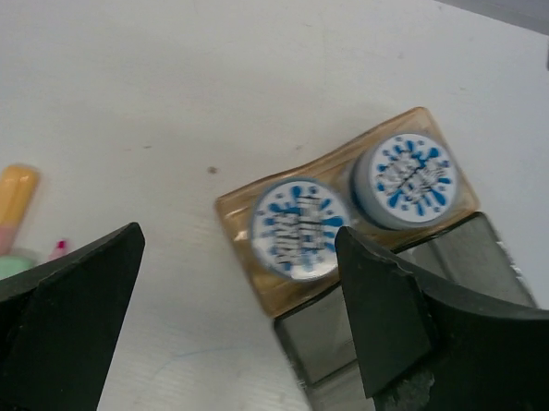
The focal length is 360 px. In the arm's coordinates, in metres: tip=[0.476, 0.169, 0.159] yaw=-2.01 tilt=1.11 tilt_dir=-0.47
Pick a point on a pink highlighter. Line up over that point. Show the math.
Pink highlighter: at (6, 211)
Going straight down, the gripper lands at: (234, 248)
Offset right in the picture ≈ -0.167 m
Offset up in the picture ≈ 0.026 m
Picture right, in the arm's axes = (cos(yaw), sin(yaw)) = (cos(-2.01), sin(-2.01)) = (-0.425, -0.905)
Picture up, in the arm's axes = (-sin(yaw), cos(yaw)) = (0.905, -0.425)
Move = offset right × picture right + offset up × picture up = -0.167 × (-0.425, -0.905) + 0.026 × (0.905, -0.425) = (0.095, 0.140) m
Target = tip + move = (0.476, 0.169) + (0.095, 0.140) = (0.571, 0.309) m
Length of the move = √(0.095² + 0.140²) = 0.169 m
Lined up before the move (within 0.02 m)? 0.169 ≥ 0.02, so no
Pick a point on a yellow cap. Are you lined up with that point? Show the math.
Yellow cap: at (18, 182)
Going straight down, the gripper lands at: (234, 248)
Offset right in the picture ≈ -0.161 m
Offset up in the picture ≈ 0.048 m
Picture right, in the arm's axes = (cos(yaw), sin(yaw)) = (cos(-2.01), sin(-2.01)) = (-0.425, -0.905)
Picture up, in the arm's axes = (-sin(yaw), cos(yaw)) = (0.905, -0.425)
Move = offset right × picture right + offset up × picture up = -0.161 × (-0.425, -0.905) + 0.048 × (0.905, -0.425) = (0.112, 0.125) m
Target = tip + move = (0.476, 0.169) + (0.112, 0.125) = (0.588, 0.294) m
Length of the move = √(0.112² + 0.125²) = 0.168 m
Lined up (within 0.02 m)? 0.168 ≥ 0.02, so no
